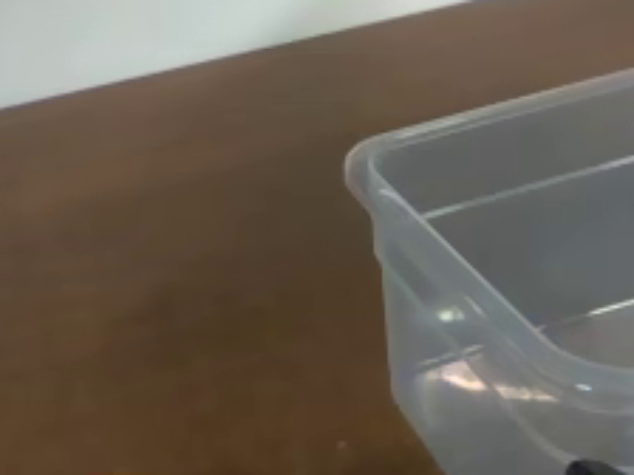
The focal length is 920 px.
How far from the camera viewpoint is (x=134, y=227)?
0.46 meters

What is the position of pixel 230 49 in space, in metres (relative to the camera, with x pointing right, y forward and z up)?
(-0.062, 0.640, 0.132)

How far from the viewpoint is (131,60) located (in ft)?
2.02

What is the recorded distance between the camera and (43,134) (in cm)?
55.6

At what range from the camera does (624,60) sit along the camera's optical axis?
587mm

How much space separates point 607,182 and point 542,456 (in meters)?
0.13

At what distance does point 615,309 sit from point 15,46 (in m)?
0.40

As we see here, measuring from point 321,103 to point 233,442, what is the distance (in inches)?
11.06

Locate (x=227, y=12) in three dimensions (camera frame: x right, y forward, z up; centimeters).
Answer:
(-6.2, 62.6, 15.4)

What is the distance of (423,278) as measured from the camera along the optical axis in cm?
27.0

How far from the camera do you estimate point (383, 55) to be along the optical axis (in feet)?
2.03

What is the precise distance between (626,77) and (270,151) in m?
0.23

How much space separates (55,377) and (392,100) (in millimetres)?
281

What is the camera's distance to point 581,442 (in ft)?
0.75

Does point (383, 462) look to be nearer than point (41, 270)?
Yes

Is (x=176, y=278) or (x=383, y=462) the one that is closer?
(x=383, y=462)

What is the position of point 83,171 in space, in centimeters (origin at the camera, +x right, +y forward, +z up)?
(-13.4, 51.4, 3.8)

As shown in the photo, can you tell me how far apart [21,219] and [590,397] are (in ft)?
1.10

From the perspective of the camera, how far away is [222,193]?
1.586 feet

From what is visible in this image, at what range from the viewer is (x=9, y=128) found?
1.862ft
